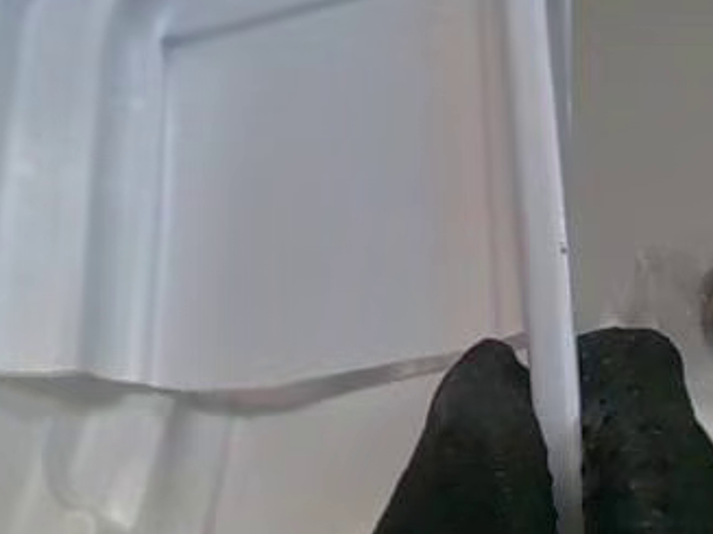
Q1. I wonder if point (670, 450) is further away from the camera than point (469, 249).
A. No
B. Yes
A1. A

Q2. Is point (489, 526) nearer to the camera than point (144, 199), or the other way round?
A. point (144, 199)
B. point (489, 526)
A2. B

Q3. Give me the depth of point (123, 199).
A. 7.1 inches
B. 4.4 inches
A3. A

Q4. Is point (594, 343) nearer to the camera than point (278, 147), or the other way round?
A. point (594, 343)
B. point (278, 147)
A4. A

